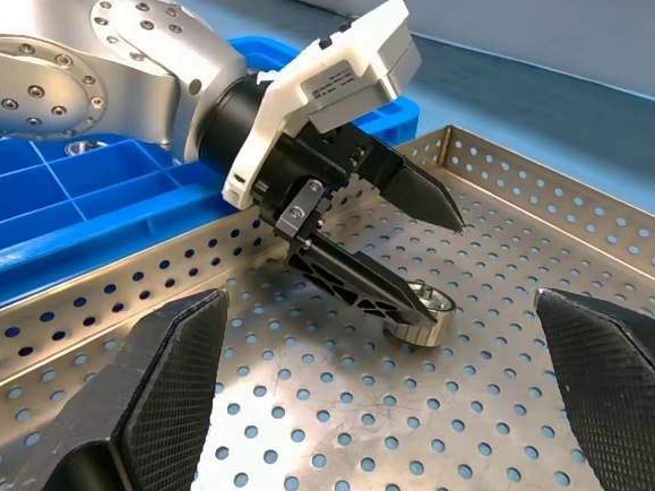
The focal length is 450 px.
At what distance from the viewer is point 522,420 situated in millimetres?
206

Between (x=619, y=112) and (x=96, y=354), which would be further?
(x=619, y=112)

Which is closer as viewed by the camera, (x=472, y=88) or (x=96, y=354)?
(x=96, y=354)

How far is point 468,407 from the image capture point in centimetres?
21.0

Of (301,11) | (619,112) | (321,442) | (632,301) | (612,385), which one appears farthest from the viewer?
(301,11)

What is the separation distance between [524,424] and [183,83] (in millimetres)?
219

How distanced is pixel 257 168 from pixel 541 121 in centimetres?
38.7

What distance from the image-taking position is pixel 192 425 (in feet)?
0.257

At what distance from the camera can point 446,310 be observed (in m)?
0.226

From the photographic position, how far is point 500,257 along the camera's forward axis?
29.7cm

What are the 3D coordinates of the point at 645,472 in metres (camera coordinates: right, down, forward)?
(0.048, 0.034, 0.065)

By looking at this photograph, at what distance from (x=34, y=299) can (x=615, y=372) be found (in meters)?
0.218

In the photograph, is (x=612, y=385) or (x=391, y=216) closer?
(x=612, y=385)

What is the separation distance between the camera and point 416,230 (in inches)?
12.49

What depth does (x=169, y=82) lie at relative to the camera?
0.194 m

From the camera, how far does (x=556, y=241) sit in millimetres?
314

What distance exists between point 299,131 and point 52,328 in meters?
0.151

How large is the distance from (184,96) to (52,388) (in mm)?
150

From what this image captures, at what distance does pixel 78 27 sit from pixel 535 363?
10.33 inches

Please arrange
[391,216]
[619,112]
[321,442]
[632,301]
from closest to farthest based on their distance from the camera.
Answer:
[321,442] < [632,301] < [391,216] < [619,112]

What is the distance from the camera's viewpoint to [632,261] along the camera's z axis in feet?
0.963

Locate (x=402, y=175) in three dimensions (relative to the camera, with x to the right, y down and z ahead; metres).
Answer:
(0.043, -0.040, 0.256)

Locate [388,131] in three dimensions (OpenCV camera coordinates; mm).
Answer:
(43, -81, 320)
